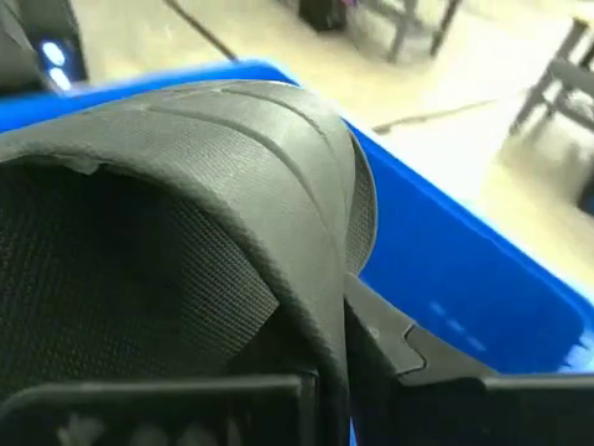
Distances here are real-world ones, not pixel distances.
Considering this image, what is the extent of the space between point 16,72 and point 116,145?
2.212ft

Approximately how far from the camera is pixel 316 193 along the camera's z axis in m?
0.095

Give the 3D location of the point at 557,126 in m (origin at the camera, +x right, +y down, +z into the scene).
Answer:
(2.006, -0.738, 3.078)

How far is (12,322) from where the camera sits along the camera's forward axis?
0.355ft

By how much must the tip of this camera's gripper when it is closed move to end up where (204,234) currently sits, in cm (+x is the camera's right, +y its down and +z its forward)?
(-4.1, -1.4, 2.4)

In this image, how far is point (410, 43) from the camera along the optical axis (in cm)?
337.6

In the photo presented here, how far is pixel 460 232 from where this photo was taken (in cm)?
45.9

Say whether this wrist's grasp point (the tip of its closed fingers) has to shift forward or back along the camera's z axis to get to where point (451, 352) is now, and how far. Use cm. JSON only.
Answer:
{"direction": "back", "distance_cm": 4.3}

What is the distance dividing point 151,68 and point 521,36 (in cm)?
406.1

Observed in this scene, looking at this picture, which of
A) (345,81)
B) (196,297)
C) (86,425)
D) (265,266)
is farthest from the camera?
(345,81)

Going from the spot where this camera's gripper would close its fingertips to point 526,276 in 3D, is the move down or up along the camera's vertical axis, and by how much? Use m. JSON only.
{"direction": "down", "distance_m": 0.038}

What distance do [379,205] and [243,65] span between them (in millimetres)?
293

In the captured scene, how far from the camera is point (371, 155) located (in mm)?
532

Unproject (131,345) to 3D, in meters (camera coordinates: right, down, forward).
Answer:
(-0.053, 0.039, 0.130)

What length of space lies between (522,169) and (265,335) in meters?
2.911

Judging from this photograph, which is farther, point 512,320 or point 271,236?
point 512,320

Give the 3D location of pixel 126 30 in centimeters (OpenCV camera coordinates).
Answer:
(-120.1, -135.9, 282.6)

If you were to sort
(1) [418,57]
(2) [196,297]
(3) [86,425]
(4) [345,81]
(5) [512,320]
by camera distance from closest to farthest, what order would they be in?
(3) [86,425] → (2) [196,297] → (5) [512,320] → (4) [345,81] → (1) [418,57]

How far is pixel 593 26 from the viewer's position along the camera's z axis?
231.2 centimetres

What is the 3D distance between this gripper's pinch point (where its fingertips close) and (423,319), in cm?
46.7

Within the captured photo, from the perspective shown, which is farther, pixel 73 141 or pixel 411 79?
pixel 411 79

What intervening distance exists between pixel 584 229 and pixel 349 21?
2382 millimetres

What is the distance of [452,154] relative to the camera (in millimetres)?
2529

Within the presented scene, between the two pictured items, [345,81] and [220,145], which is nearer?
[220,145]

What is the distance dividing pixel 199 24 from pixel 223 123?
3465 millimetres

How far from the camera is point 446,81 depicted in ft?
10.674

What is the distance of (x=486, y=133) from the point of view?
280.1 centimetres
